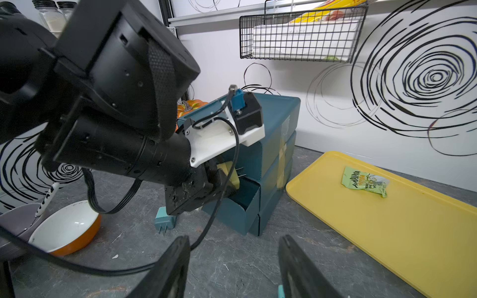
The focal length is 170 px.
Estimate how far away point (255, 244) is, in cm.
34.7
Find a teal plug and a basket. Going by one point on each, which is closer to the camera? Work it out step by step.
Teal plug: at (164, 221), depth ≈ 37.6 cm
Basket: at (323, 38), depth ≈ 33.8 cm
Depths: 33.8 < 37.6
Closer: basket
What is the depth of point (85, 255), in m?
0.353
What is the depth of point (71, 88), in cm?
11.7
